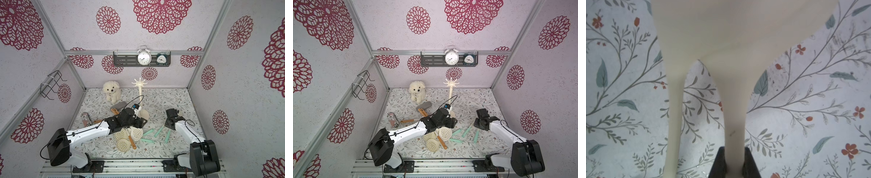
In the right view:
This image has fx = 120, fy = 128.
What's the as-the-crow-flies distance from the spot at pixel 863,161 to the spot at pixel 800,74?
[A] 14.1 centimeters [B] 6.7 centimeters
A
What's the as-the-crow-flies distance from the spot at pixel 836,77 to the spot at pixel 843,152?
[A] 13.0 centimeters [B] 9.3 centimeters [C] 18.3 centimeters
B
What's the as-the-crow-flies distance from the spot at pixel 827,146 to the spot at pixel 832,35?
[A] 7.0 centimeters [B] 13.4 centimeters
B
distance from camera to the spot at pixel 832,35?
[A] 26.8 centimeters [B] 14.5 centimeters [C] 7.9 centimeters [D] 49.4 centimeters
B
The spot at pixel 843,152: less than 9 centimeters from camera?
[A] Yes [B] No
B
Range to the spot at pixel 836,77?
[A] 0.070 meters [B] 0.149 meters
B
